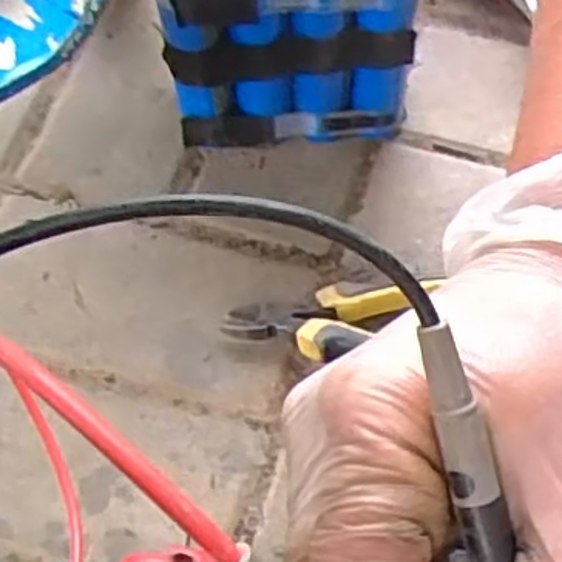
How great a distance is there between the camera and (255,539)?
45.9 cm

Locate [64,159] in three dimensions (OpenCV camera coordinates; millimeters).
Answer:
(-125, -70, 560)

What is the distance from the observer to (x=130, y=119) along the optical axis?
22.94 inches

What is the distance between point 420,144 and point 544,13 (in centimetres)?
32.8

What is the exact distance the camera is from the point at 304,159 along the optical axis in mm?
560

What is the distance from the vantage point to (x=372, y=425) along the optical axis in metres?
0.17

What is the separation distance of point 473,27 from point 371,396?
487 millimetres

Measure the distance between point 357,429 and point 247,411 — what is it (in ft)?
1.08

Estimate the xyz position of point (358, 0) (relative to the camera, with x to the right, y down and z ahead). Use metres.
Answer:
(0.039, -0.137, 0.460)

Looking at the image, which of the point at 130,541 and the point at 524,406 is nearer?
the point at 524,406

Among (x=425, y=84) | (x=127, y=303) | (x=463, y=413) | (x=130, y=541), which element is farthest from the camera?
(x=425, y=84)

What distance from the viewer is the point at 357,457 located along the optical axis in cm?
16.7

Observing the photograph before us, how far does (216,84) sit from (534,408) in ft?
1.22

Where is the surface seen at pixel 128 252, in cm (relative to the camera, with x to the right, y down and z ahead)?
(-8.5, -1.6, 53.6)

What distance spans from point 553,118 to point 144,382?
12.91 inches

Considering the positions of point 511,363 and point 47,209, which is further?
point 47,209

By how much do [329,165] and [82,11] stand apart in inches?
8.33

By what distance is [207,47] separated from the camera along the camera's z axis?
48.8 centimetres

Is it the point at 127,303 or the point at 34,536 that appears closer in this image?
the point at 34,536

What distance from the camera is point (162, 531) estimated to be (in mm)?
465

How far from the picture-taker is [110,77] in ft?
1.94

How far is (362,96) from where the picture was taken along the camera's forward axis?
0.53 m

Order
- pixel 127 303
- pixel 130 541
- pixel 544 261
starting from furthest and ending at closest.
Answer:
pixel 127 303 → pixel 130 541 → pixel 544 261
